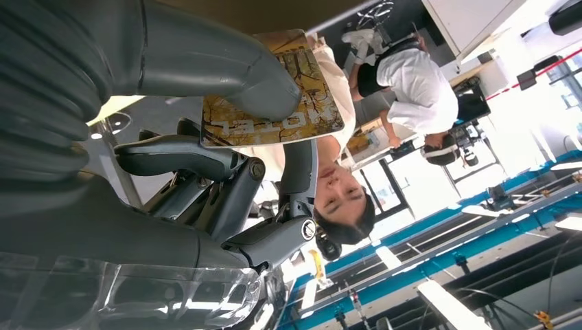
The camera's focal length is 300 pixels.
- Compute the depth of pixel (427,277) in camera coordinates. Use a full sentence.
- The distance between the lens and pixel (427,277) is 4.32 m.
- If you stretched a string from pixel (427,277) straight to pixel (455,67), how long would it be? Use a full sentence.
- Pixel (455,67) lies at a distance from pixel (427,277) of about 3.09 m.
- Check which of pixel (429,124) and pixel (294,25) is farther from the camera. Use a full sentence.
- Of the pair pixel (429,124) and pixel (294,25), the one farther out is pixel (429,124).
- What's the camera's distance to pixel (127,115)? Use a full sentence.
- From the lens, pixel (127,115) is about 2.15 m away.
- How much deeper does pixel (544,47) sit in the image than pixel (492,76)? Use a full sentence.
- Subtracting the depth of pixel (492,76) from that of pixel (544,47) gives 1.66 m.
